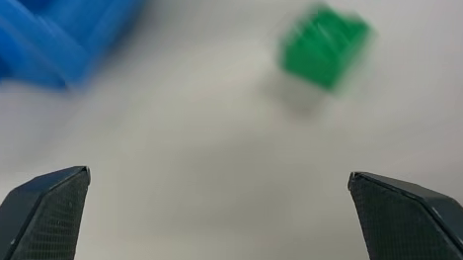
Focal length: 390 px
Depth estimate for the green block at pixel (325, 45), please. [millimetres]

187 mm

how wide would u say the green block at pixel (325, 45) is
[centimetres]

3.5 cm

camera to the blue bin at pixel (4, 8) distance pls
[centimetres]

17.0 cm

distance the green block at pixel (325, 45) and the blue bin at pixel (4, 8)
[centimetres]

14.8 cm

